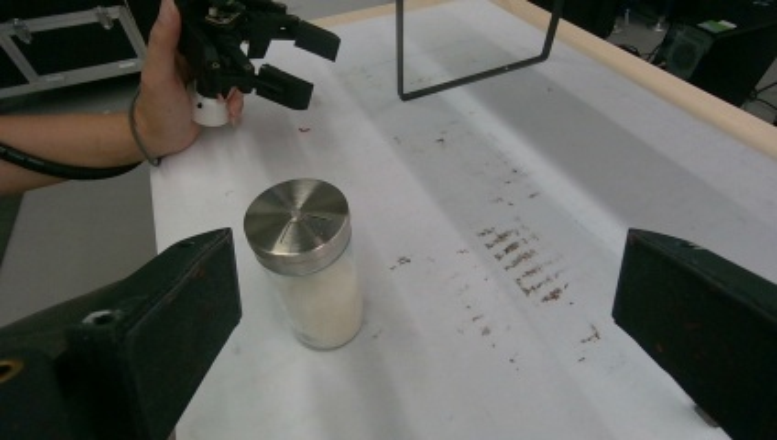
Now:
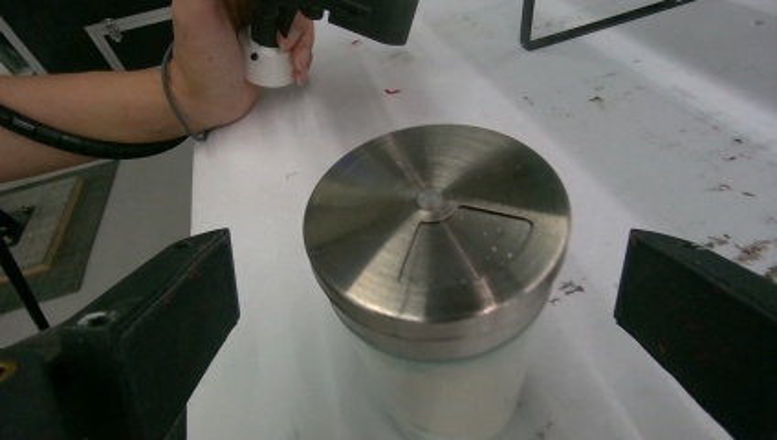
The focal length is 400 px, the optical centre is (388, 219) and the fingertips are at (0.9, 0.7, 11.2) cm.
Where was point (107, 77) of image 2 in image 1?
[82, 119]
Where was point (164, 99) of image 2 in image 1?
[130, 136]
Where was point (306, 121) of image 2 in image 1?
[240, 152]
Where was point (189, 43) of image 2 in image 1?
[154, 100]
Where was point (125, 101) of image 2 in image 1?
[97, 137]
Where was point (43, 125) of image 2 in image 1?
[30, 156]
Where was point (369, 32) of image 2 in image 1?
[281, 101]
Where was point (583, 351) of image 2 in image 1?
[404, 294]
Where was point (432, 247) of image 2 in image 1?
[298, 230]
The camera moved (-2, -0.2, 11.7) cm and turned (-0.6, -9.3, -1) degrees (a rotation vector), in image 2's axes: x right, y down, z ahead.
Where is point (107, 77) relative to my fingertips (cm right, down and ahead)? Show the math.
In image 1: (82, 119)
Lens distortion: small
Corrected for the turn = (82, 119) rotated by (0.6, 9.3, 1) degrees = (175, 120)
Disparity in x = 175 − 107 = 68 px
Pixels from centre = 175 − 388 = -213 px
Depth = (focal length × move right − pixels from centre × move ahead) / disparity = (400 × (-2) − (-213) × 11.7) / 68 = (-800 − (-2492.1)) / 68 = 1692.1 / 68 = 24.9 cm
Right of the camera ≈ -17.7 cm
Down from the camera ≈ -8.9 cm
Offset = (right, down, depth) − fingertips = (-17.7, -8.9, 24.9) − (0.9, 0.7, 11.2) = (-18.6, -9.6, 13.7) cm
Would closing now pinch that exact spot? no
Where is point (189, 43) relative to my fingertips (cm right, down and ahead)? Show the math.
In image 1: (154, 100)
Lens distortion: small
Corrected for the turn = (154, 100) rotated by (0.6, 9.3, 1) degrees = (236, 101)
Disparity in y = 101 − 43 = 58 px
Pixels from centre = 101 − 219 = -118 px
Depth = (focal length × move down − pixels from centre × move ahead) / disparity = (400 × (-0.2) − (-118) × 11.7) / 58 = (-80 − (-1380.6)) / 58 = 1300.6 / 58 = 22.4 cm
Right of the camera ≈ -11.2 cm
Down from the camera ≈ -10.0 cm
Offset = (right, down, depth) − fingertips = (-11.2, -10.0, 22.4) − (0.9, 0.7, 11.2) = (-12.1, -10.7, 11.2) cm
Would closing now pinch that exact spot? no
